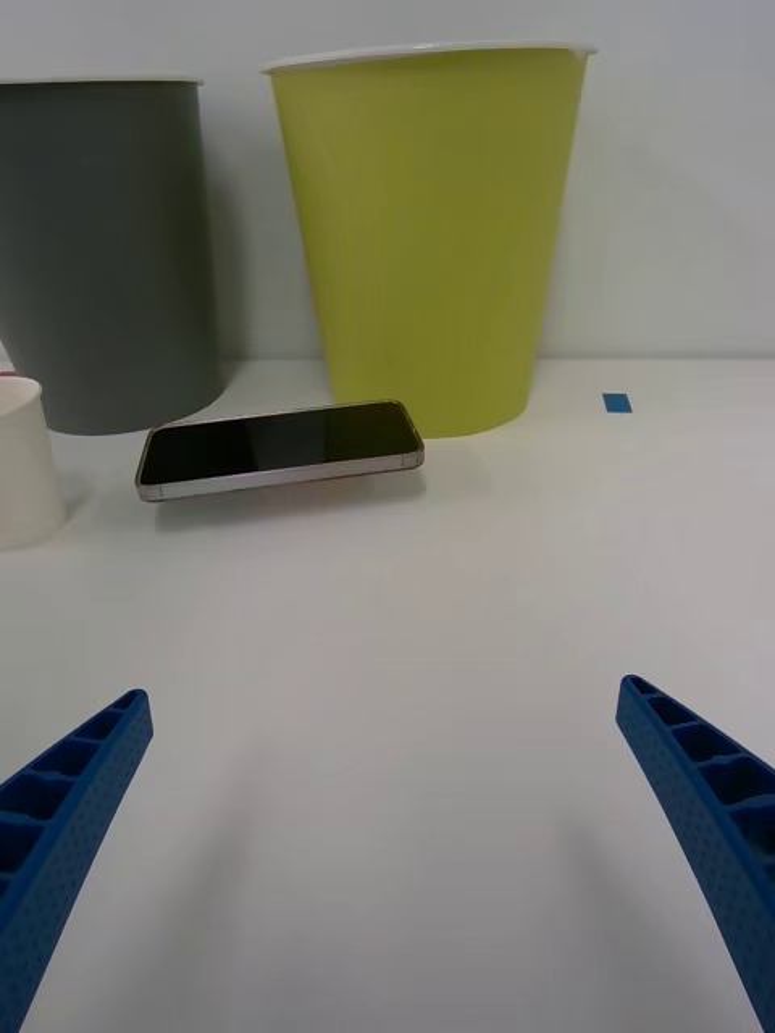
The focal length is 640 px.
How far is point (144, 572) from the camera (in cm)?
33.7
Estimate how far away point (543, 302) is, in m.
0.447
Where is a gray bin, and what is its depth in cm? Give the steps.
Location: (105, 263)
Opposite edges: (88, 80), (117, 431)
Apparent size = √((117 − 88)² + (431 − 80)²) = 352 px
Physical size ≈ 22.8 cm
Depth = focal length × physical size ÷ apparent size = 640 × 22.8 ÷ 352 = 41.5 cm
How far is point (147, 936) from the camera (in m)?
0.185
